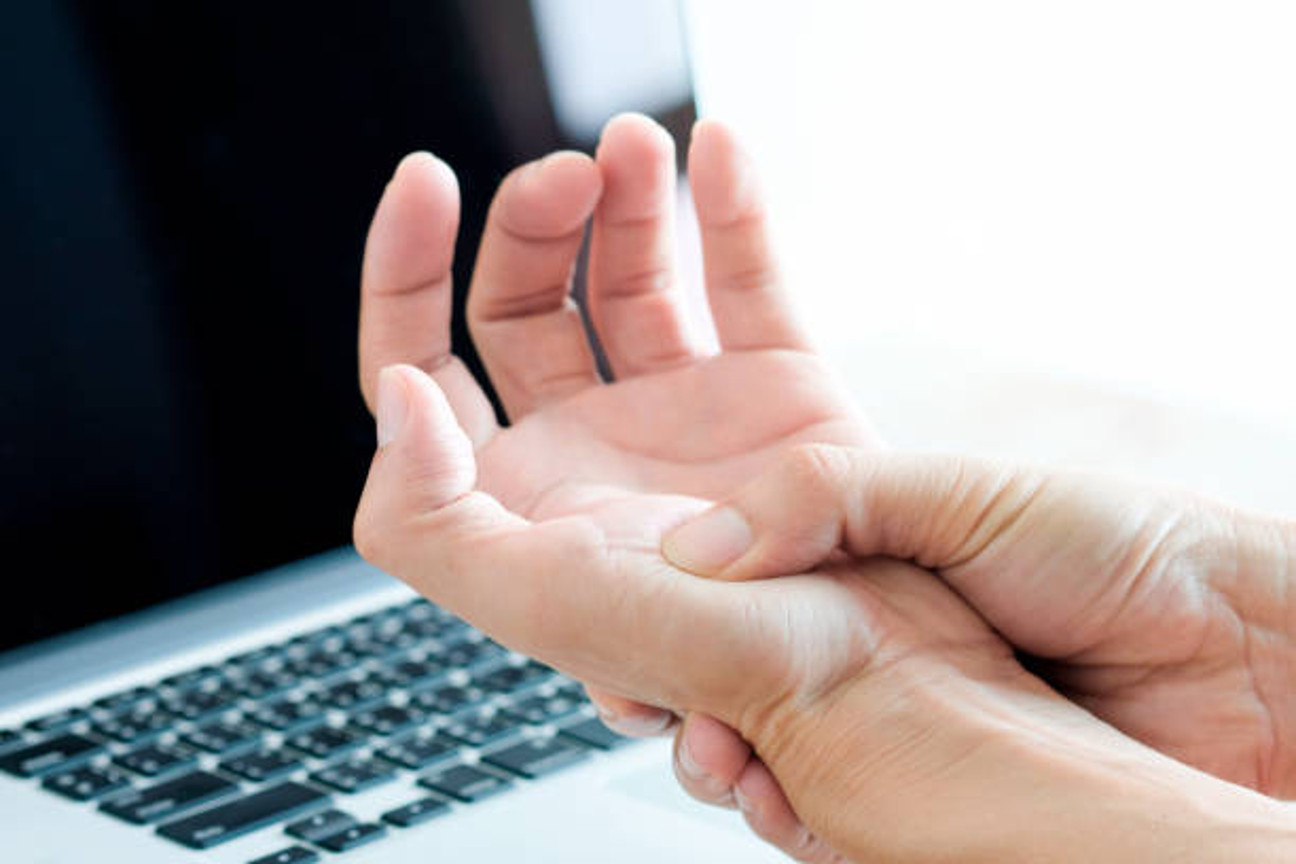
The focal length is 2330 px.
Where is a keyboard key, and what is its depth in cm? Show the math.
Position in the image: (242, 816)
Edge pixels: (162, 835), (322, 793)
Apparent span = sqrt((322 - 162)**2 + (835 - 793)**2) = 165 px
True span ~ 3.6 cm
Distance from the camera = focal length * true span / apparent span = 2330 * 3.6 / 165 = 50.8 cm
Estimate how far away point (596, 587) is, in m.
0.457
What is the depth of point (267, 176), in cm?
65.3
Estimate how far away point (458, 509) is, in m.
0.472
